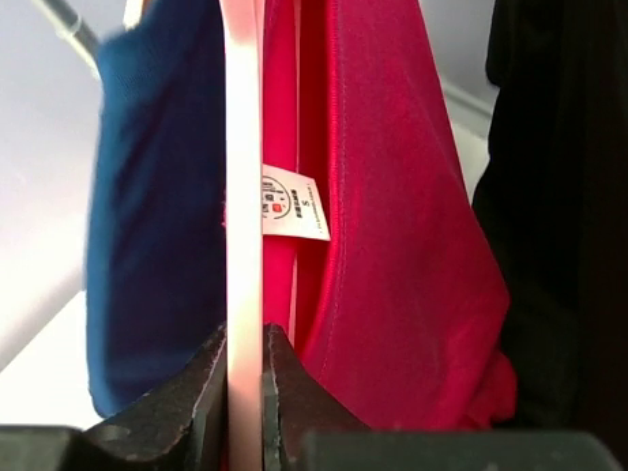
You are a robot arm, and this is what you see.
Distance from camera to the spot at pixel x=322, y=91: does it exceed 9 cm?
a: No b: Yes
b

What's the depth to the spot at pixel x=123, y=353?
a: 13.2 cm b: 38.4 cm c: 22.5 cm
c

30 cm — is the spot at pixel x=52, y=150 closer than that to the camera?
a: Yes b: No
b

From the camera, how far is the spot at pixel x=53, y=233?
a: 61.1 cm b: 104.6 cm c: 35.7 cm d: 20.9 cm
a

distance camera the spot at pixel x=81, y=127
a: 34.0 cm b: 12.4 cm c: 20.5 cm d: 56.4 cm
d

